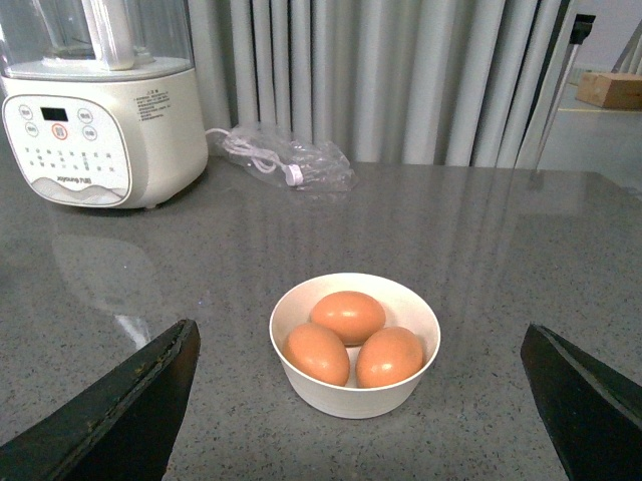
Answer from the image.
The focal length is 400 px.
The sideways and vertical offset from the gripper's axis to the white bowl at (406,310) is 5.8 cm right and 13.0 cm down.
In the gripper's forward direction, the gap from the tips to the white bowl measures 16.9 cm.
